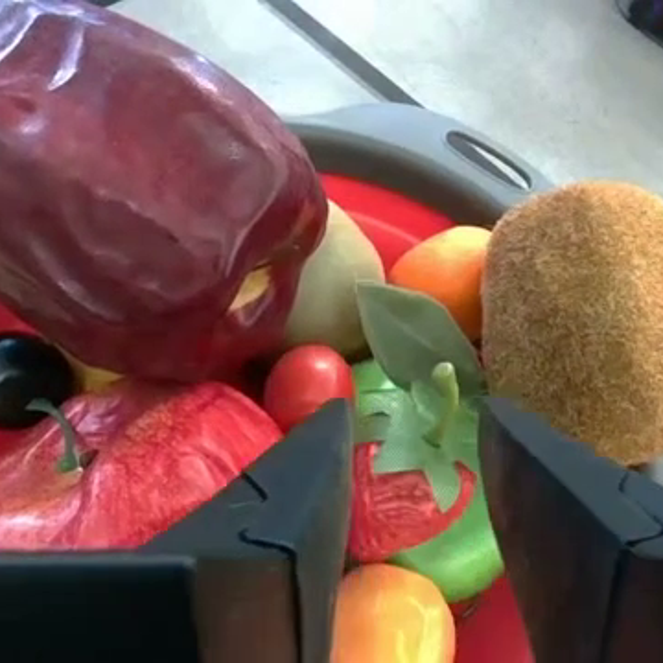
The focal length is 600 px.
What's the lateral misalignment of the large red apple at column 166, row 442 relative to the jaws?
1.9 in to the left, approximately.

